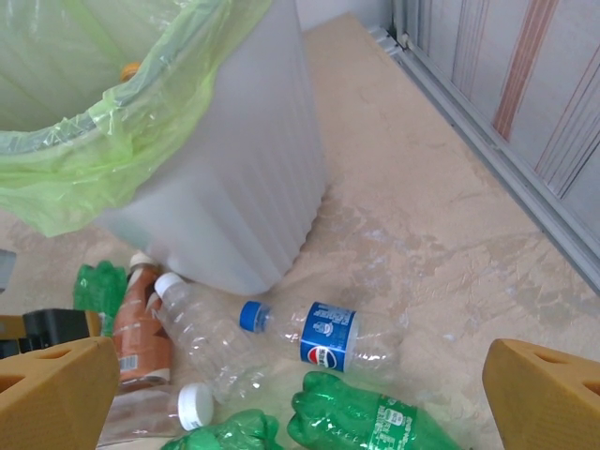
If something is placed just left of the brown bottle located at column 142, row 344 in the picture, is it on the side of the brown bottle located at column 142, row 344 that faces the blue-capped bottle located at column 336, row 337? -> No
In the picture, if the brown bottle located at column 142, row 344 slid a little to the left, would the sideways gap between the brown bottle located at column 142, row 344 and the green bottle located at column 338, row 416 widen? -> Yes
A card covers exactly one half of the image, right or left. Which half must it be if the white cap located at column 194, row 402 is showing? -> Right
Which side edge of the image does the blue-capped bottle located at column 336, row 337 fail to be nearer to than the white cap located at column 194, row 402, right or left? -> Left
